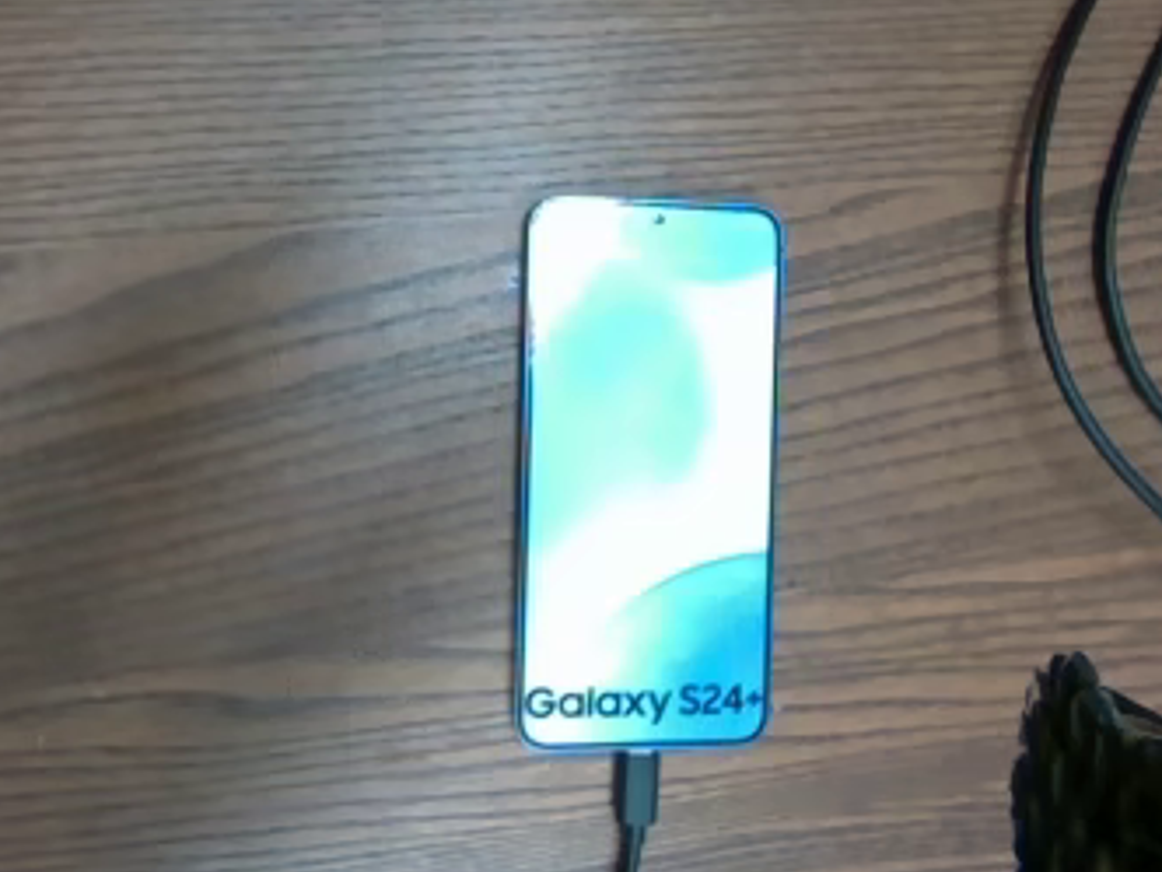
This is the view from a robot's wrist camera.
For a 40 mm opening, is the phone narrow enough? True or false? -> False
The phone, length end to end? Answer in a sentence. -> At full length, the phone measures close to 158 mm.
